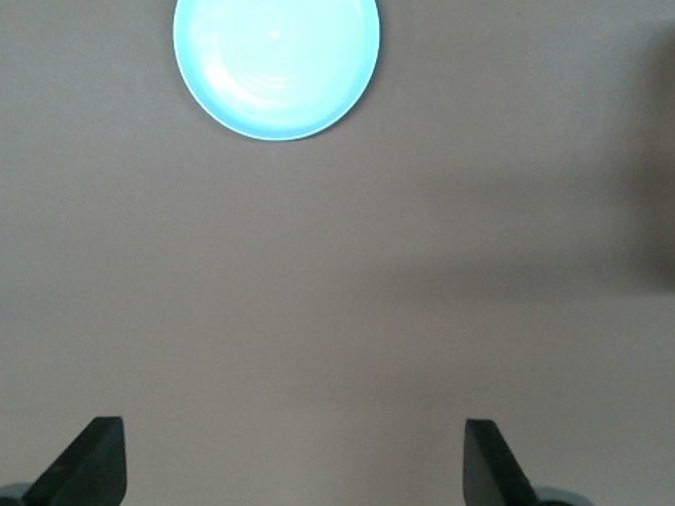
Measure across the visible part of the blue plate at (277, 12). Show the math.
True span ≈ 18.7 cm
Opposite edges: (174, 32), (379, 32)
Span in pixels = 379 − 174 = 205 px
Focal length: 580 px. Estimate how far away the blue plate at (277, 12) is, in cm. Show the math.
Depth = focal length × true span ÷ span in pixels = 580 × 18.7 ÷ 205 = 52.9 cm
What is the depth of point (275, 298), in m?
0.58
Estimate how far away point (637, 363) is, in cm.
58.1
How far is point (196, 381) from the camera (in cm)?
59.8
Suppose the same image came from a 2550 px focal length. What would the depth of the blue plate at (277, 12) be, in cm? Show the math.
Depth = focal length × true span ÷ span in pixels = 2550 × 18.7 ÷ 205 = 232.6 cm
